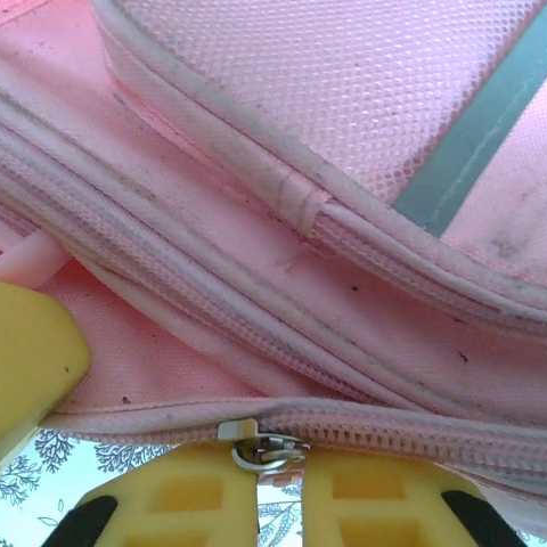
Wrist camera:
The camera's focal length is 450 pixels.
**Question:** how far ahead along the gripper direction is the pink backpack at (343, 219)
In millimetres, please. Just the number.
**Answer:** 8

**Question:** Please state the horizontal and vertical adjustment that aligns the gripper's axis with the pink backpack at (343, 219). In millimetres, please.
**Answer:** right by 12 / up by 46

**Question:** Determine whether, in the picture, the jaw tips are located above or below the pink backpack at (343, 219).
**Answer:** below

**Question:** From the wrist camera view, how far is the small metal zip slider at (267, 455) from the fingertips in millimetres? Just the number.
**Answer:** 19

